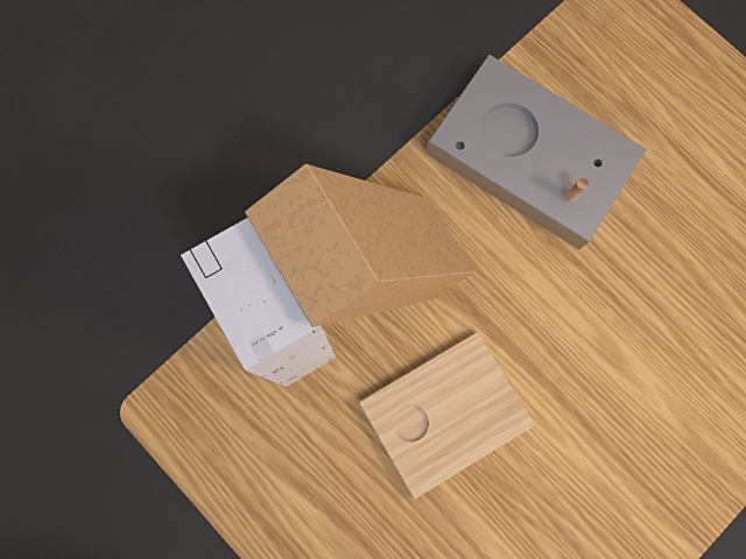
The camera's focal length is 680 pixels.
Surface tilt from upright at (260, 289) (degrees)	90 deg
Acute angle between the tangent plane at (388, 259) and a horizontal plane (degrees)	65 deg
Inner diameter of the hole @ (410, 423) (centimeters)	1.9 centimeters
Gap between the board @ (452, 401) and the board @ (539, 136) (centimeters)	7.3 centimeters
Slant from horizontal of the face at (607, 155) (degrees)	1 deg
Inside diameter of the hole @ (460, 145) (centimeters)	0.5 centimeters
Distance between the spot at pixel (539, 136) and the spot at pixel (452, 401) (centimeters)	15.4 centimeters
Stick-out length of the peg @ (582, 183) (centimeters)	2.2 centimeters
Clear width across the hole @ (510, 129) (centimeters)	3.2 centimeters
